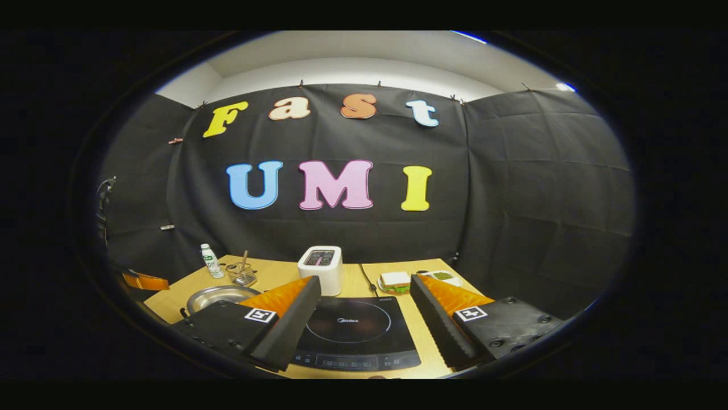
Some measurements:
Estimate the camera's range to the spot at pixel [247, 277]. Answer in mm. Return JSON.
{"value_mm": 513}
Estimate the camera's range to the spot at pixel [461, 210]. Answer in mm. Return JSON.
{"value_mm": 861}
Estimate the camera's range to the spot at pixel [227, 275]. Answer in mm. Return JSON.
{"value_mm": 516}
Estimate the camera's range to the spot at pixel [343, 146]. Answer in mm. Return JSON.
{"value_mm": 743}
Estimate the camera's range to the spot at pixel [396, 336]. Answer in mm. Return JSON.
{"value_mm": 276}
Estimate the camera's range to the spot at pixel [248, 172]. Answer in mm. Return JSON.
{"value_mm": 717}
